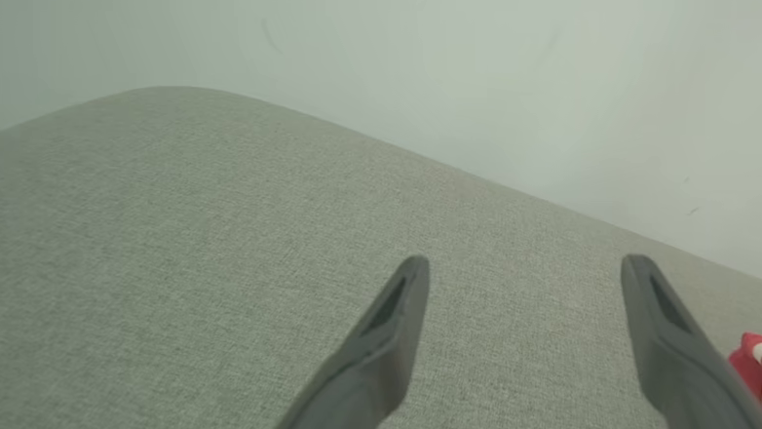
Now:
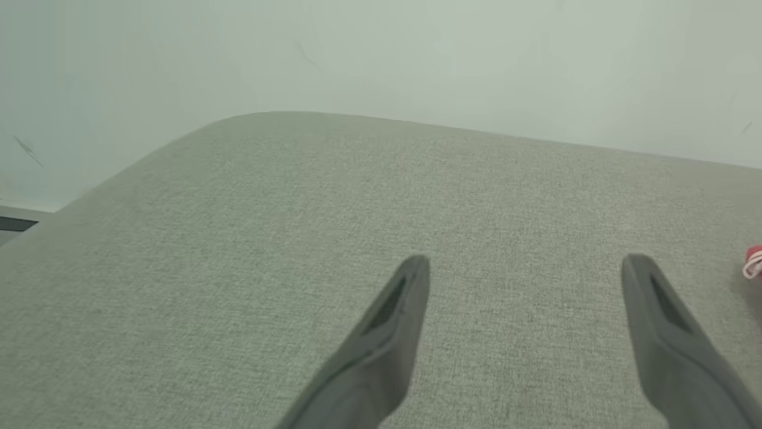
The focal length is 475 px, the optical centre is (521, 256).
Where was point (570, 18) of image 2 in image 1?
[552, 72]
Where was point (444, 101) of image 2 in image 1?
[410, 122]
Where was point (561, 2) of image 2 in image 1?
[547, 55]
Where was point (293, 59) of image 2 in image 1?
[258, 41]
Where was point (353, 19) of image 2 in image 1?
[332, 16]
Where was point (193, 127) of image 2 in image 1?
[127, 83]
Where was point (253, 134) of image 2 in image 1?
[194, 115]
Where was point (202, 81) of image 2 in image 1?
[149, 37]
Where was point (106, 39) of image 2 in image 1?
out of view
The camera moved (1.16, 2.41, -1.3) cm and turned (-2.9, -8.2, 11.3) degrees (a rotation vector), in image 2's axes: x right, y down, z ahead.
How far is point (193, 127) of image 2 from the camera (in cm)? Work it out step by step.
Same point in image 1: (127, 83)
Lens distortion: too large to triangulate
Depth by eye ≈ 63.9 cm
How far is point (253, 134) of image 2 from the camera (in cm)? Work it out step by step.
Same point in image 1: (194, 115)
Lens distortion: too large to triangulate
Depth by eye ≈ 41.4 cm
